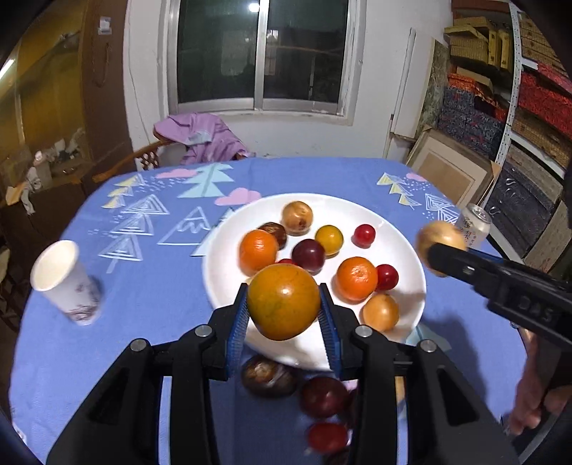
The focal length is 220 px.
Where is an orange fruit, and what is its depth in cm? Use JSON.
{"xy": [284, 300], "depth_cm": 9.4}
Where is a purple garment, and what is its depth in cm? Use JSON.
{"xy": [204, 138], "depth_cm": 85.7}
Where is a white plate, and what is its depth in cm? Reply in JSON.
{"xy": [404, 250], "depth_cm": 26.2}
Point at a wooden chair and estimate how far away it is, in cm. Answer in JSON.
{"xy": [143, 157], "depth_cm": 83.8}
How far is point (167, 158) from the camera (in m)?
1.107
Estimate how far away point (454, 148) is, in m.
0.927
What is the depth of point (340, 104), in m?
1.216
